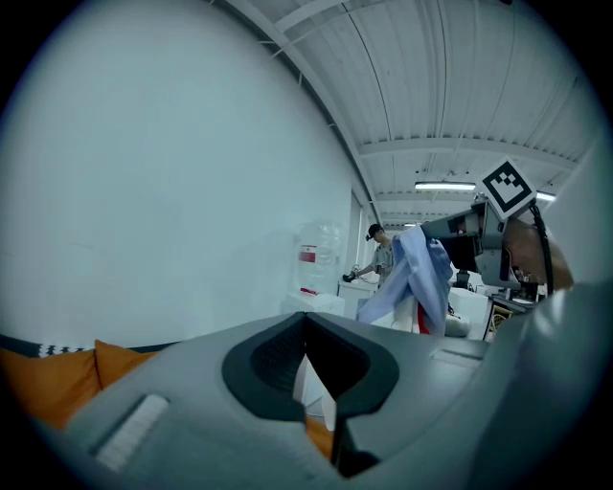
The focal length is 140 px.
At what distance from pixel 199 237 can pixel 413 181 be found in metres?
3.581

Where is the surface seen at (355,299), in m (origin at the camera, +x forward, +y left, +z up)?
(1.764, -0.674, -0.768)

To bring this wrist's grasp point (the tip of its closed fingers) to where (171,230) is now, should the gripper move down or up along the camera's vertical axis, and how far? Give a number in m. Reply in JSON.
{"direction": "up", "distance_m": 0.095}

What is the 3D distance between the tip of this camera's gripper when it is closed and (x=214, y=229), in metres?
0.657

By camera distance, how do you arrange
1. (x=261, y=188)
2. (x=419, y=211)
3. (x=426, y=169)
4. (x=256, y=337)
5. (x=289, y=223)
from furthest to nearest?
(x=419, y=211) > (x=426, y=169) > (x=289, y=223) > (x=261, y=188) > (x=256, y=337)

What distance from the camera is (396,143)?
164.9 cm

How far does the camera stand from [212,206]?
0.585 metres

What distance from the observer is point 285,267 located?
102.7cm

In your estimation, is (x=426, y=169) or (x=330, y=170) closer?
(x=330, y=170)

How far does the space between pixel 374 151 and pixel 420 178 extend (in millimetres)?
1408

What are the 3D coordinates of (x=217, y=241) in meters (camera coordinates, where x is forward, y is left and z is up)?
(0.621, 0.406, -0.004)

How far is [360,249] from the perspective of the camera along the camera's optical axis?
3528 mm

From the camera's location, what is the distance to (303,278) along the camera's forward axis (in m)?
0.883

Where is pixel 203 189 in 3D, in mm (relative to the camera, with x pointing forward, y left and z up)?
(543, 444, 224)

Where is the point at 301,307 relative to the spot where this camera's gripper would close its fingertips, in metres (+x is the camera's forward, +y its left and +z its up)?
(0.697, 0.027, -0.342)

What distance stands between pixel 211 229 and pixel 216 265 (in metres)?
0.173

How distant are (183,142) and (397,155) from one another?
2723 millimetres

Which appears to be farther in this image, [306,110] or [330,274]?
[306,110]

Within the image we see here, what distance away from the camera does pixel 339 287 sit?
1.894m

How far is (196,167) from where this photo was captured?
19.76 inches

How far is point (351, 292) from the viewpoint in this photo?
1.807 metres

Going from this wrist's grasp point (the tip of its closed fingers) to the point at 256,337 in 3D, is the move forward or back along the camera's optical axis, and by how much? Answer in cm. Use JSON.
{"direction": "back", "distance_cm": 4.2}

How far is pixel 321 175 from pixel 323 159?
215 mm

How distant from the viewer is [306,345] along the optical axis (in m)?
0.098

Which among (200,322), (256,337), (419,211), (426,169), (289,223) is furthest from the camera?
(419,211)

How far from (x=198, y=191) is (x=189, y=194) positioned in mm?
45

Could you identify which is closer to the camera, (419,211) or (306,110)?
(306,110)
